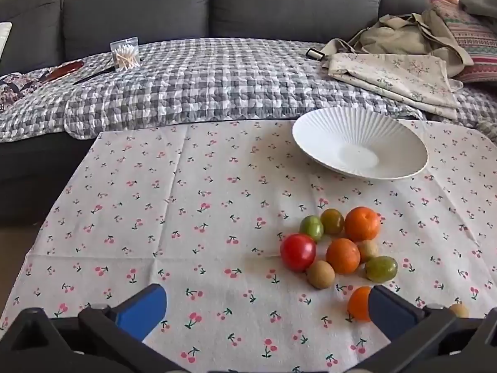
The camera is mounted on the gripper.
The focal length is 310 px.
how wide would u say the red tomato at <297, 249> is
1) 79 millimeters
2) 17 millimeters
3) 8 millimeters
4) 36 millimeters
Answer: 4
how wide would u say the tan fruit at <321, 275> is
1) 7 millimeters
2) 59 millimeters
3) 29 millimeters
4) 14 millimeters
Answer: 3
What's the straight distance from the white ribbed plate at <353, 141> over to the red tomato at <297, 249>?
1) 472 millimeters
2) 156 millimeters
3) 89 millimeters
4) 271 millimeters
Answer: 4
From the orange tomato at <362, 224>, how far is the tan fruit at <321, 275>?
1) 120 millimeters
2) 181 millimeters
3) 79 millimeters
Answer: 3
